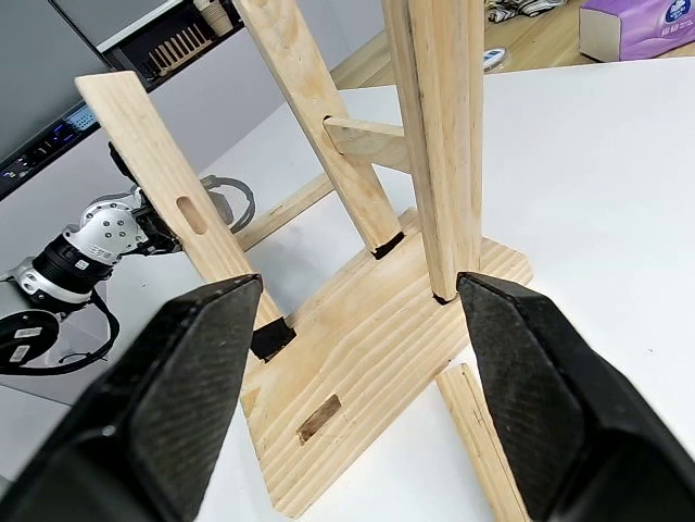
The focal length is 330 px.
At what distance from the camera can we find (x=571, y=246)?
0.845ft

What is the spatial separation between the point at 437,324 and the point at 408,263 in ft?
0.230

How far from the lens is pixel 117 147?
22.9cm

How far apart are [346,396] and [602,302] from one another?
18.4cm

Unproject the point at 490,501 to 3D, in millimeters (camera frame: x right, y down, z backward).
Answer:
(71, 120, -173)

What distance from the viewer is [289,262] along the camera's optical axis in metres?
0.433

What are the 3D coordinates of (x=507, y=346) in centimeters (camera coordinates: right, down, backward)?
(3.3, 1.6, -7.2)

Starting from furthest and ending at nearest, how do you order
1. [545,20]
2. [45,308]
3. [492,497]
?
[545,20], [45,308], [492,497]

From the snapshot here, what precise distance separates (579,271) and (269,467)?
0.851ft

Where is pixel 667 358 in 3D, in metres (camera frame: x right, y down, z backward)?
(0.176, 0.049, -0.184)

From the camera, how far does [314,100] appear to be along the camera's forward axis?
252 mm

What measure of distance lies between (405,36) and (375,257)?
0.207 m

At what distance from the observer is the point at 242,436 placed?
0.281 metres

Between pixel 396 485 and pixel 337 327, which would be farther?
pixel 337 327

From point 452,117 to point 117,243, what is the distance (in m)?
0.343

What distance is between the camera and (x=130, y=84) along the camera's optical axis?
23.5 centimetres

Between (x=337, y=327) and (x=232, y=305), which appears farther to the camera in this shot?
(x=337, y=327)

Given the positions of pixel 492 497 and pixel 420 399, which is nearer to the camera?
pixel 492 497

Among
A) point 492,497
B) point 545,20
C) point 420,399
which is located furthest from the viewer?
point 545,20

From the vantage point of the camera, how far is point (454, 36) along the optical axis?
0.416 feet

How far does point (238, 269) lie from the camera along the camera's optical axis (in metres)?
0.276

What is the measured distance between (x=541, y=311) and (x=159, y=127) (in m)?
0.279

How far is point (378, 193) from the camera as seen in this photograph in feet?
0.973
